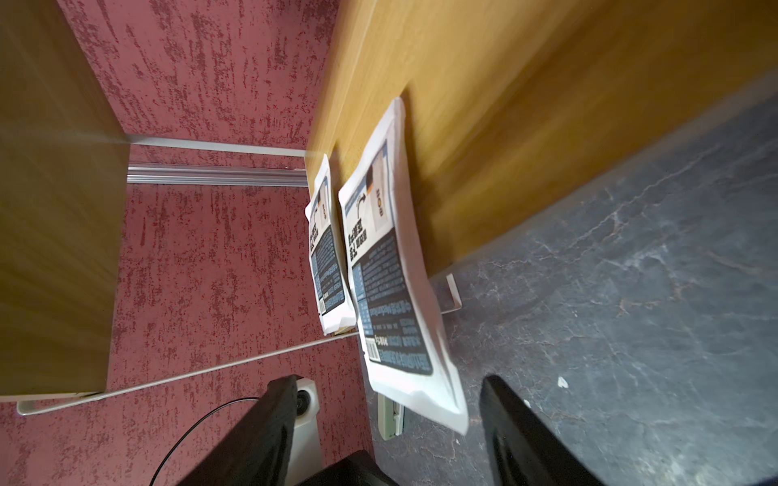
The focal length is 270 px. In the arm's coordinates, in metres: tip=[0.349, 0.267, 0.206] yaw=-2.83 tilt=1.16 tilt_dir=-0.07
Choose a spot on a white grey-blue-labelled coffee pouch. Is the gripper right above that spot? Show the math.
White grey-blue-labelled coffee pouch: at (411, 370)
Going straight down, the gripper lands at: (431, 379)
Offset right in the picture ~ -0.013 m
Offset up in the picture ~ -0.003 m
Picture right, in the arm's axes = (cos(yaw), sin(yaw)) = (cos(-2.83), sin(-2.83)) = (-0.952, -0.307)
Picture up, in the arm's axes = (-sin(yaw), cos(yaw)) = (0.307, -0.952)
Move = offset right * picture right + offset up * picture up = -0.013 * (-0.952, -0.307) + (-0.003) * (0.307, -0.952) = (0.011, 0.007) m
Goal = tip + move = (0.349, 0.267) + (0.011, 0.007) = (0.360, 0.274) m
Length of the move = sqrt(0.011**2 + 0.007**2) = 0.013 m
Lined up (within 0.02 m)? 0.013 < 0.02, so yes
